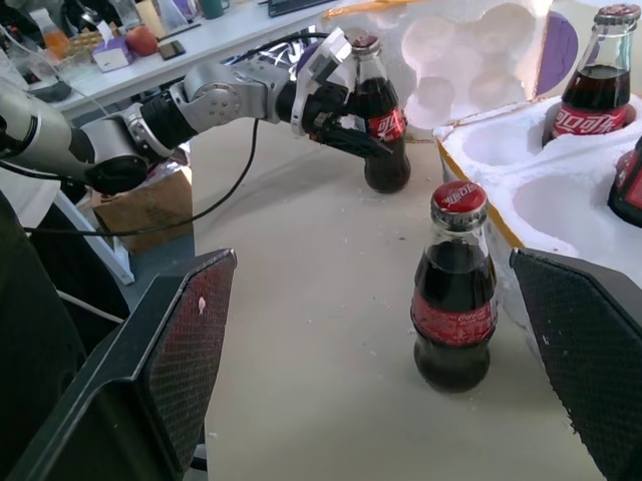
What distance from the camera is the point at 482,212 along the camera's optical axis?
20.5cm

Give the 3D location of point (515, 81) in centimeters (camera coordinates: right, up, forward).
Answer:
(23.3, 18.5, 45.7)

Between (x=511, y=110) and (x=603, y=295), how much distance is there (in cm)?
33.2

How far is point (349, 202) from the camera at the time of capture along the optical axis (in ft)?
1.593

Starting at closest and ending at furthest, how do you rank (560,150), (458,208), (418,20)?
(458,208) → (560,150) → (418,20)

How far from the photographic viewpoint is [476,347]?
0.827 ft

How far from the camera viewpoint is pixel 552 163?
0.964 ft

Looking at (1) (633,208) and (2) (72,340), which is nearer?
(1) (633,208)

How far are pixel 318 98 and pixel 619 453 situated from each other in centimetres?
39.2

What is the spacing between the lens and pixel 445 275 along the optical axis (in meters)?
0.224

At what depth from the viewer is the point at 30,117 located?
1.165 feet

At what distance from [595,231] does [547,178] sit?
0.049m

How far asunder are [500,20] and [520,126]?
150mm

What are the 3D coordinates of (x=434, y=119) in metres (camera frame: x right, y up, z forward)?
(0.152, 0.154, 0.503)

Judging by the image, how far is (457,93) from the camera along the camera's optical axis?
1.573ft

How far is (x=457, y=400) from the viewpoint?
0.300m

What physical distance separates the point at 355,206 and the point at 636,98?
0.920 feet

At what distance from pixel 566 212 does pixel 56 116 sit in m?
0.460

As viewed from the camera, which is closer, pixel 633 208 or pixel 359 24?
pixel 633 208

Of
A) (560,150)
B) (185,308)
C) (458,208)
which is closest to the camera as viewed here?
(185,308)

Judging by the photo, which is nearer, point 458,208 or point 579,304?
point 579,304

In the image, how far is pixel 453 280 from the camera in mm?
224

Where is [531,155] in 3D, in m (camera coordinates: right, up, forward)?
(0.188, 0.073, 0.342)
